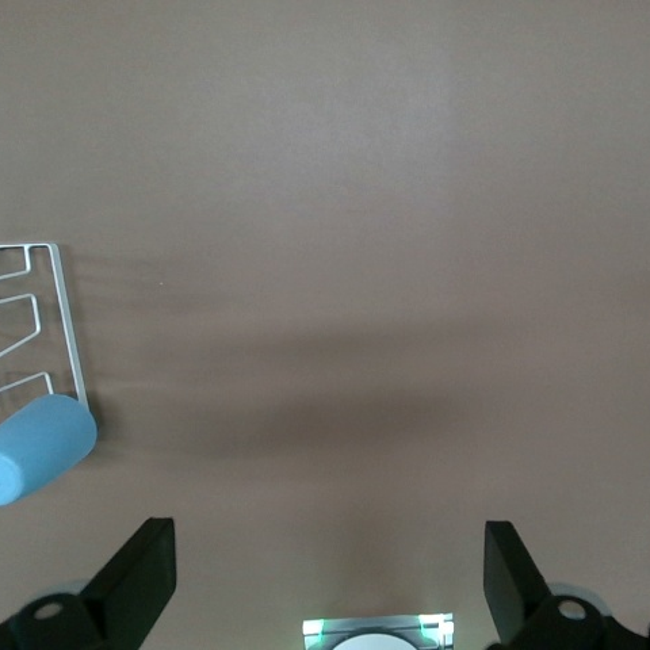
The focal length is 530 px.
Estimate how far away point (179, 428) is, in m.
0.607
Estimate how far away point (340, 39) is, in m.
0.512
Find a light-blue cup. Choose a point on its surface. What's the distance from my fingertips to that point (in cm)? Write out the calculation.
Where the fingertips would meet: pixel (332, 529), depth: about 16.4 cm
Light-blue cup: pixel (41, 440), depth: about 48.9 cm
Forward = object depth - fingertip depth = 48.9 - 16.4 = 32.5 cm
Right of the fingertips: about -29.4 cm
Down from the fingertips: about 4.1 cm
Distance = sqrt(forward^2 + right^2 + down^2) = sqrt(32.5^2 + (-29.4)^2 + 4.1^2) = 44.0 cm
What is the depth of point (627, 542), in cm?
66.3
